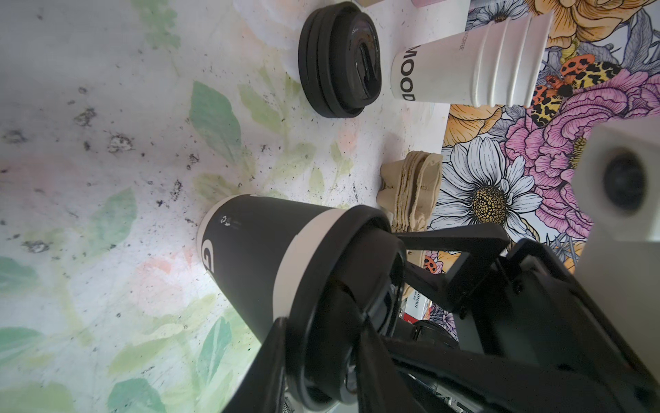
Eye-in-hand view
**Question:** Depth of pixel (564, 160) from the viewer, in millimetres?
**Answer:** 545 millimetres.

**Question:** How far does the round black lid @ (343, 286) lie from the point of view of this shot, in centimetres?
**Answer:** 8.8 centimetres.

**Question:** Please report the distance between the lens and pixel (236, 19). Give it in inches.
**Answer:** 6.1 inches.

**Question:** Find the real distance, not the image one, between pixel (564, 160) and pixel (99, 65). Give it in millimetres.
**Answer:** 807 millimetres.

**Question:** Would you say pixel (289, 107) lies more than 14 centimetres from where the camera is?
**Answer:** Yes.

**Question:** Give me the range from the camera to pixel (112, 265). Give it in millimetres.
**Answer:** 129 millimetres.

